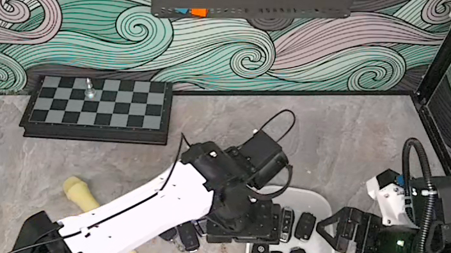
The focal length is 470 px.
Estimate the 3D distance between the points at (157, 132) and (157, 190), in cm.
58.8
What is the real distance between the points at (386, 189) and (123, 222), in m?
0.421
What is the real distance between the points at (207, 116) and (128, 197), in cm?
68.6
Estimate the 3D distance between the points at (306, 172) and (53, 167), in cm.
59.0
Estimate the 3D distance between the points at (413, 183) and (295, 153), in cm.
51.5
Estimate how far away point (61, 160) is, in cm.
110.0
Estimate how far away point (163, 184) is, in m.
0.540
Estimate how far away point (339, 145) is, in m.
1.130
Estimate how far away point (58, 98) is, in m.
1.180
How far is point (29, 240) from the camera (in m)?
0.481
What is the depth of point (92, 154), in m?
1.111
